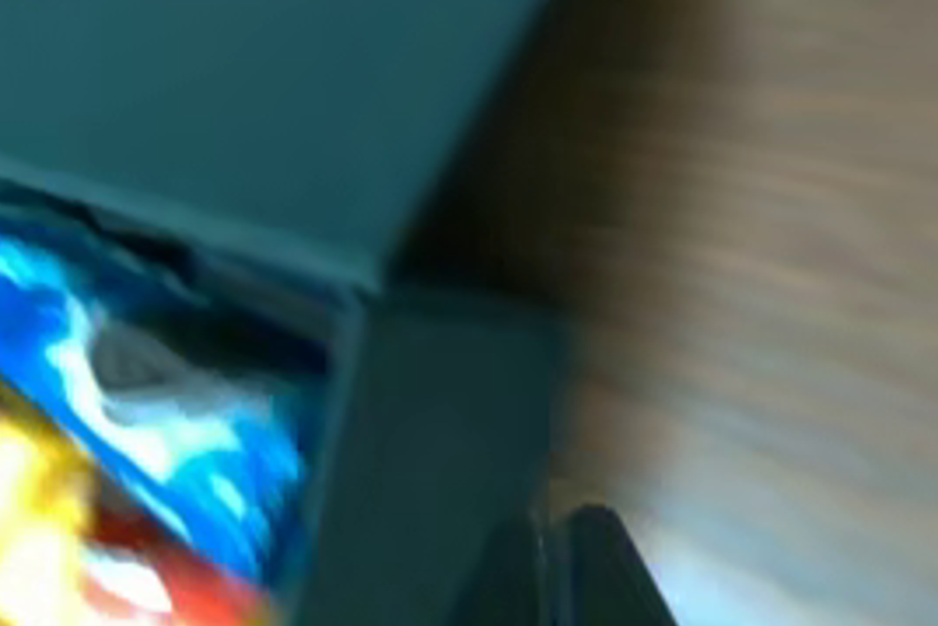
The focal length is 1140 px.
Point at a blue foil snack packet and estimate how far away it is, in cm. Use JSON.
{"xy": [166, 379], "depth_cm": 23.3}
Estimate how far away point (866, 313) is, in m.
0.241
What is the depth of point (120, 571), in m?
0.241
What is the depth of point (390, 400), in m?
0.215
